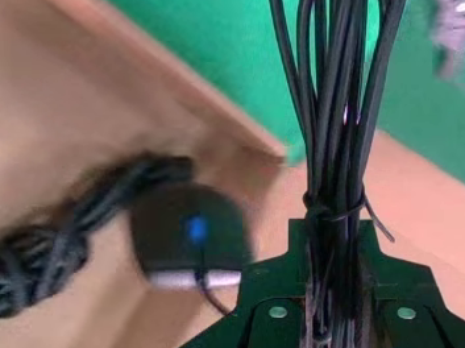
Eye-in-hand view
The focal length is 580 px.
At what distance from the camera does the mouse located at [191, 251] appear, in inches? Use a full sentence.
The mouse located at [191, 251] is at a depth of 11.6 in.
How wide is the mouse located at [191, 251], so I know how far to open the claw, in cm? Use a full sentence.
Edge to edge, the mouse located at [191, 251] spans 5.9 cm.
